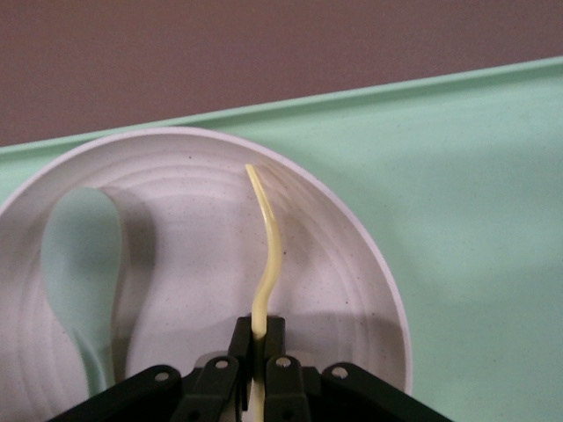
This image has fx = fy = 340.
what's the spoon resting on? the pale round plate
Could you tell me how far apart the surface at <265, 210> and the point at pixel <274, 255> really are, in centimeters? 2.0 cm.
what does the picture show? A black gripper holds a thin curved yellow item over a pale plate with a green spoon on it, all on a light green tray.
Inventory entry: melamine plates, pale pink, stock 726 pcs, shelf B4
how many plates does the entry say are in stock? 726 pcs
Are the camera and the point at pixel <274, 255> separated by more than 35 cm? No.
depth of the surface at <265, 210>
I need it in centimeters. 14.9 cm.
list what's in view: spoon, plate, tray, thin yellow curved item, black gripper
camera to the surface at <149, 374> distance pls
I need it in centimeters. 10.9 cm.
